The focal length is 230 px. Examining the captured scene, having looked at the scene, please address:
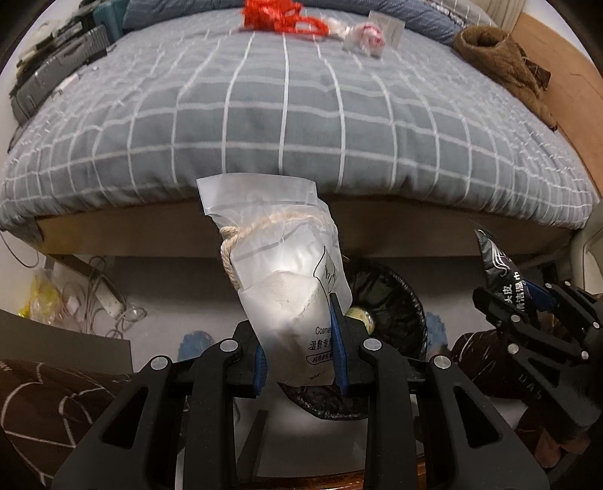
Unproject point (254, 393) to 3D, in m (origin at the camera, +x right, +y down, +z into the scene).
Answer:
(-0.014, 0.046, 0.062)

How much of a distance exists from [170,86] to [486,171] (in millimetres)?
344

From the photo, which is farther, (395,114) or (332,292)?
(395,114)

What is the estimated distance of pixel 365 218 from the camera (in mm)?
281

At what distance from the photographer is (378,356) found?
69 mm

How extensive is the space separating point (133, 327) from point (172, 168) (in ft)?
2.039

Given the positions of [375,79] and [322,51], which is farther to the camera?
[322,51]

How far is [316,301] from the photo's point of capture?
8.9 cm

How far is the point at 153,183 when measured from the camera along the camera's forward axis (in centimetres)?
18.0

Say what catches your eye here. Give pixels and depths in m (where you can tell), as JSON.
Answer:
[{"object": "grey checked cover", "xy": [301, 112], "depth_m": 0.167}, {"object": "black bag", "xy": [388, 301], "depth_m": 0.430}, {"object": "black packet", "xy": [497, 264], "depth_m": 0.125}, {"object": "white plastic pouch", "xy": [283, 271], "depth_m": 0.093}, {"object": "power strip", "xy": [109, 301], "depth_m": 0.529}, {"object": "red net bag", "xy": [279, 16]}]

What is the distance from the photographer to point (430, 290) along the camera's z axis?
2.102 ft

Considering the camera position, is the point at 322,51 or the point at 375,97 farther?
the point at 322,51

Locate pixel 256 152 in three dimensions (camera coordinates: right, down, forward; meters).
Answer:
(-0.035, -0.076, 0.172)

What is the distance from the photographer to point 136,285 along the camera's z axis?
0.596 metres

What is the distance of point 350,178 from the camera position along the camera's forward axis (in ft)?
0.602

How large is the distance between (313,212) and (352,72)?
19.8cm

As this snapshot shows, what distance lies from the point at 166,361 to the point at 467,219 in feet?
1.220

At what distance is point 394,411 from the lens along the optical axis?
1.80 inches
